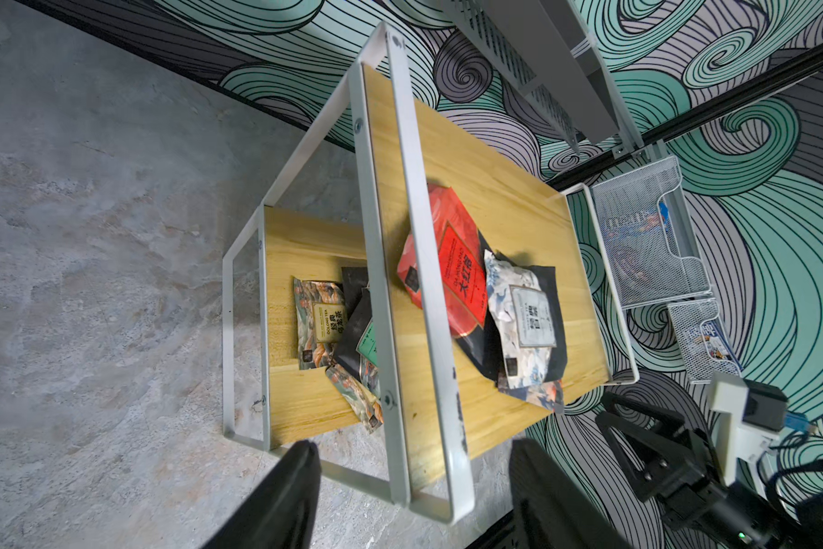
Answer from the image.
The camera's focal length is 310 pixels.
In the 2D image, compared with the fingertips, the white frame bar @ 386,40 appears higher.
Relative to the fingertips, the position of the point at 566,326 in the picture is higher.
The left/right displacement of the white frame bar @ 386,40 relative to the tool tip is 0.014 metres to the left.
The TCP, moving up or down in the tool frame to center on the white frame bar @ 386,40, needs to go 0.117 metres up.
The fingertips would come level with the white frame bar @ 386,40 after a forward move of 0.116 metres.
